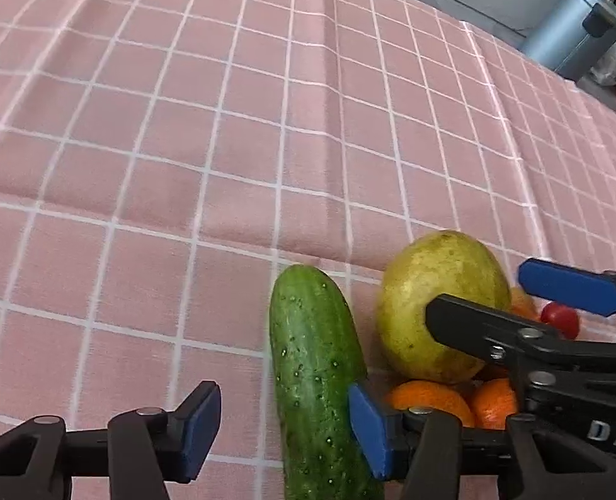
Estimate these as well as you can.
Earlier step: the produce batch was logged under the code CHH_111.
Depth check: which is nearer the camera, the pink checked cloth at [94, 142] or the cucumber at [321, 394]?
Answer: Closer: the cucumber
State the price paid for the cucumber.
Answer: Can't tell from the photo.
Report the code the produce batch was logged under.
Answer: The produce batch was logged under the code CHH_111.
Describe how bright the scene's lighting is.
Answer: Fairly even, moderate light.
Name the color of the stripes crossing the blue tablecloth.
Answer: White, but the cloth is pink.
